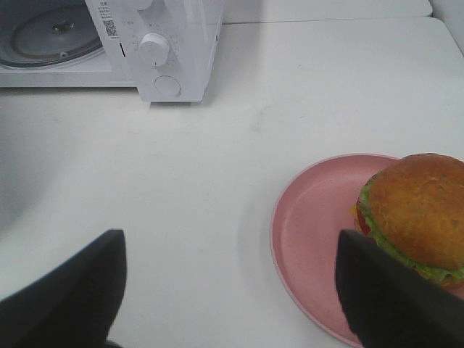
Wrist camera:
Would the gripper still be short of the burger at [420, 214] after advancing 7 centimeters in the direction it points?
Yes.

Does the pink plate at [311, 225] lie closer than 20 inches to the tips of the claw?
Yes.

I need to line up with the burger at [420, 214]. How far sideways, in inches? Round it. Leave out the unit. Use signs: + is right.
6

